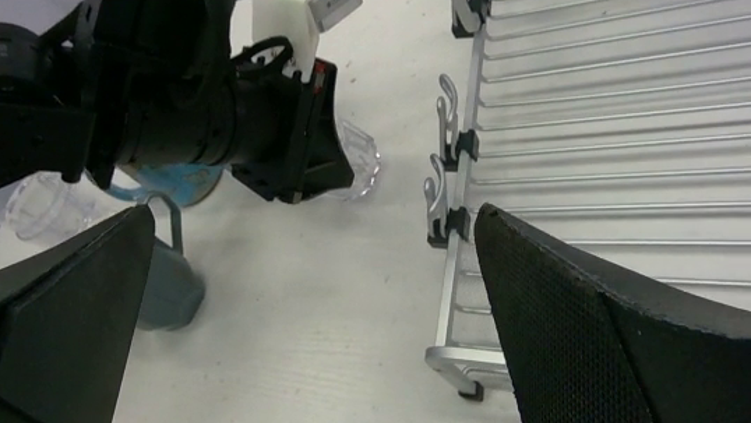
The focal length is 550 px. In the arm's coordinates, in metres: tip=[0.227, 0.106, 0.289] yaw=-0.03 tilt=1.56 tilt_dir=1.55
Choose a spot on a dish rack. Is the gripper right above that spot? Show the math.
Dish rack: pixel (606, 127)
Going straight down, the gripper lands at: (537, 421)
Error right in the image ≈ 0.101 m
Error up in the image ≈ 0.196 m
Image right, in the arm's axes = (cos(yaw), sin(yaw)) = (cos(-0.03), sin(-0.03)) = (1.000, -0.030)
Image up, in the arm's axes = (-sin(yaw), cos(yaw)) = (0.030, 1.000)
Move = error right · image right + error up · image up = 0.101 · (1.000, -0.030) + 0.196 · (0.030, 1.000) = (0.107, 0.193) m
Goal = tip + move = (0.227, 0.106) + (0.107, 0.193) = (0.334, 0.299) m
Distance to move = √(0.107² + 0.193²) = 0.221 m
Lined up (within 0.02 m)? 0.221 ≥ 0.02, so no
